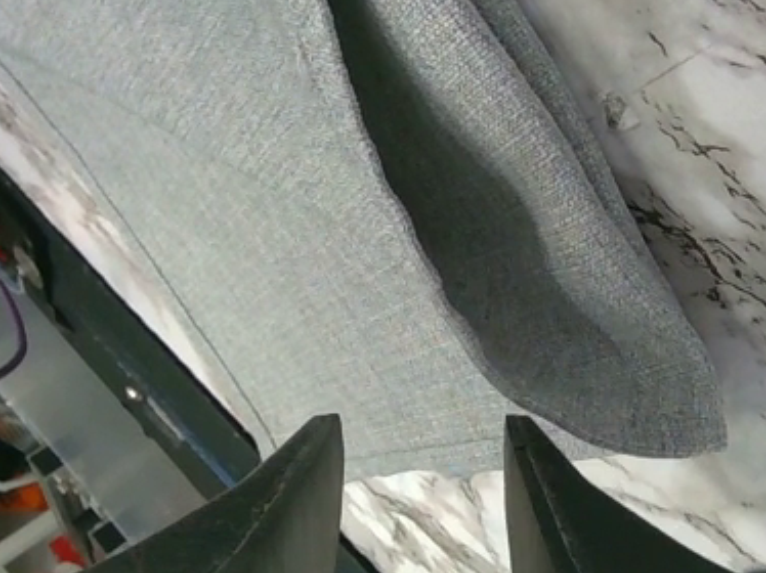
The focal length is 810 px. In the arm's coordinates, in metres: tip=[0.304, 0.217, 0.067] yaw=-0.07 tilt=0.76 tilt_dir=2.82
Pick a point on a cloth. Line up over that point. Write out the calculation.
Cloth: pixel (259, 27)
Spot straight below the gripper: (538, 340)
Offset right in the image ≈ -0.089 m
Offset up in the image ≈ 0.044 m
Image right, in the arm's axes = (cos(yaw), sin(yaw)) = (cos(-0.07), sin(-0.07)) = (0.998, -0.070)
Image up, in the arm's axes = (-sin(yaw), cos(yaw)) = (0.070, 0.998)
Move = offset right × image right + offset up × image up = -0.089 × (0.998, -0.070) + 0.044 × (0.070, 0.998) = (-0.086, 0.050) m
Target = tip + move = (0.304, 0.217) + (-0.086, 0.050) = (0.218, 0.267) m
Length of the move = √((-0.086)² + 0.050²) = 0.099 m
Lined up before moving (within 0.02 m)? 0.099 ≥ 0.02, so no
